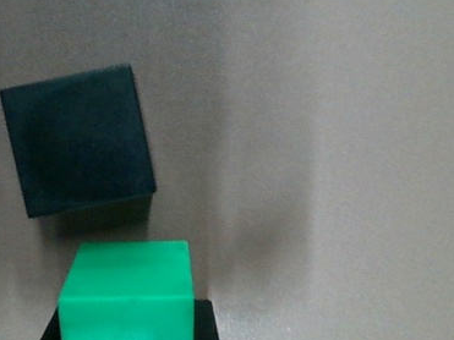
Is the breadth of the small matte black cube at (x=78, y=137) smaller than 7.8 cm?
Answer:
Yes.
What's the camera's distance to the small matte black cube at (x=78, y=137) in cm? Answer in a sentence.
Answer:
The estimated depth of the small matte black cube at (x=78, y=137) from the camera is 12.4 cm.
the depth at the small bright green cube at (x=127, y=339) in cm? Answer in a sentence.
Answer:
In this image, the depth of the small bright green cube at (x=127, y=339) is roughly 12.0 cm.
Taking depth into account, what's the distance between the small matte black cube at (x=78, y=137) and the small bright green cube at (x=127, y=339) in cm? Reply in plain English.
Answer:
Straight-line distance, the small matte black cube at (x=78, y=137) to the small bright green cube at (x=127, y=339): 5.3 cm.
